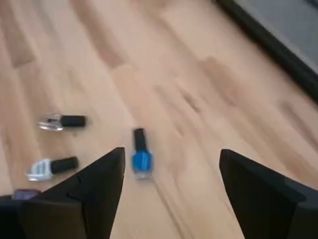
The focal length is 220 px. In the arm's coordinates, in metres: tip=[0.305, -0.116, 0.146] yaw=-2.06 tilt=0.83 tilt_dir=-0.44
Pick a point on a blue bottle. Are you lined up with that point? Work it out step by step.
Blue bottle: pixel (141, 158)
Where the gripper would land if lowered straight down: (168, 197)
Gap right in the image: about -0.031 m
Gap up in the image: about 0.041 m
Image right, in the arm's axes = (cos(yaw), sin(yaw)) = (cos(-2.06), sin(-2.06)) = (-0.470, -0.883)
Image up, in the arm's axes = (-sin(yaw), cos(yaw)) = (0.883, -0.470)
Move = gap right * image right + gap up * image up = -0.031 * (-0.470, -0.883) + 0.041 * (0.883, -0.470) = (0.051, 0.008) m
Target = tip + move = (0.305, -0.116) + (0.051, 0.008) = (0.356, -0.108) m
Length of the move = sqrt(0.051^2 + 0.008^2) = 0.052 m
Lined up (within 0.02 m)? 0.052 >= 0.02, so no
